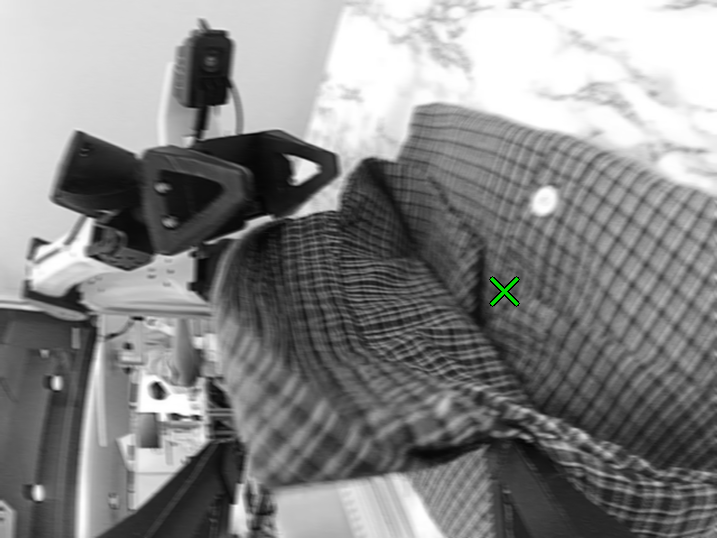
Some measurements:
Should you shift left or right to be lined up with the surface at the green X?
Right
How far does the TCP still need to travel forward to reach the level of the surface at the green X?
83 millimetres
